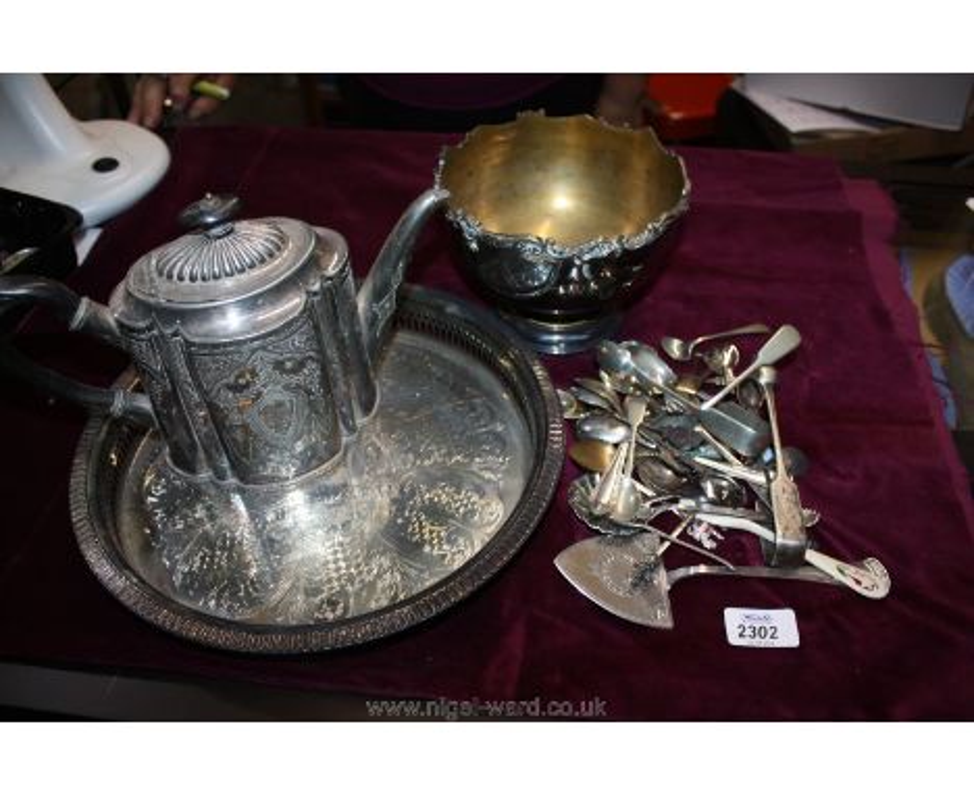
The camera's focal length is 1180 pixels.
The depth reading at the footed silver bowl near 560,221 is 93.5 cm.
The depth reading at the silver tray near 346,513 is 72.8 cm.
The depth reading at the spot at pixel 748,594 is 72.7 cm.
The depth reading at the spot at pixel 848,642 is 70.7 cm.
